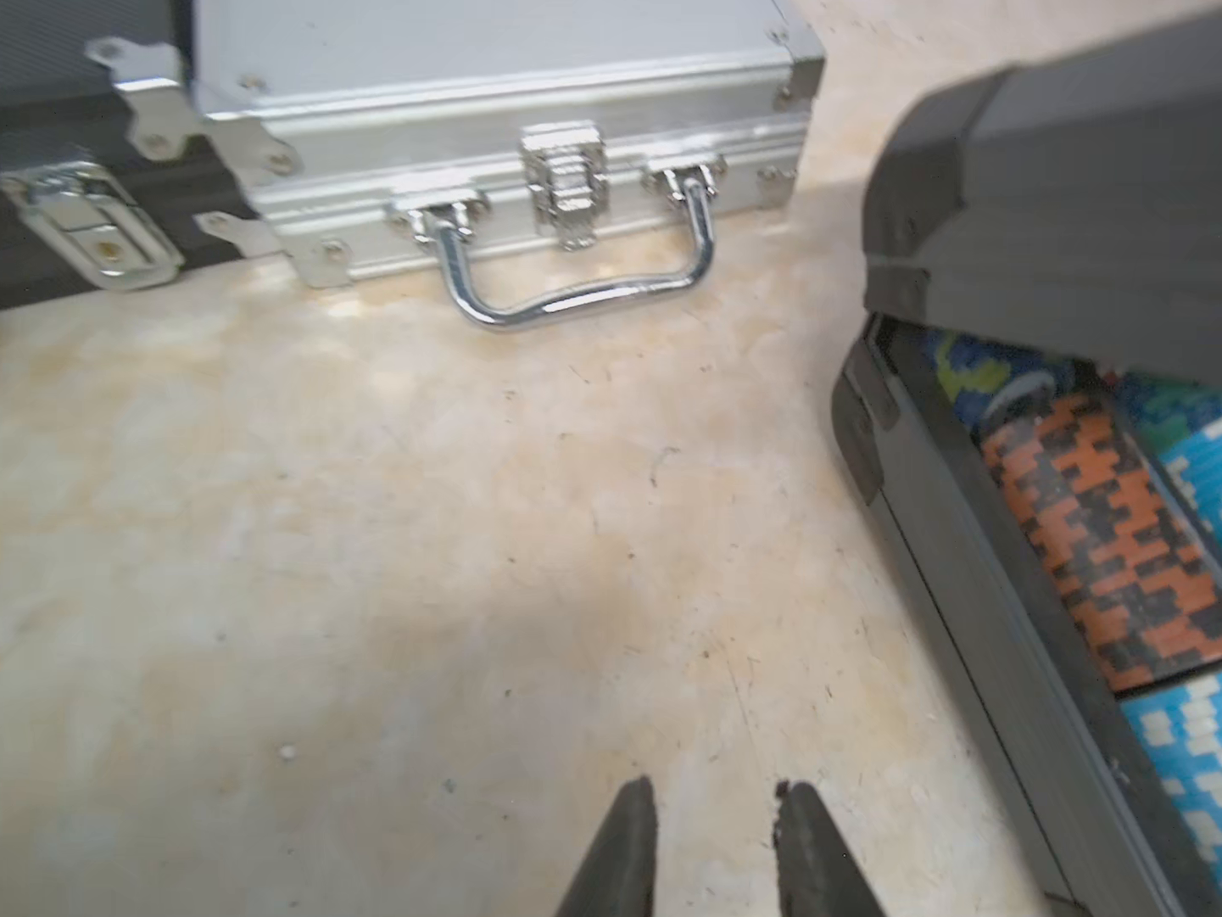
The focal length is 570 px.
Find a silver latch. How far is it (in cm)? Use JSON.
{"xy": [73, 200], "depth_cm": 16.7}
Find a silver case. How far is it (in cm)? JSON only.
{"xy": [395, 55], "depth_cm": 17.7}
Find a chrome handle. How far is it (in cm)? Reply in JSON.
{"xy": [440, 225], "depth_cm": 19.9}
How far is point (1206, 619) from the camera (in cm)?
12.4
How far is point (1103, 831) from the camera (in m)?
0.13
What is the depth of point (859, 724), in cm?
17.0
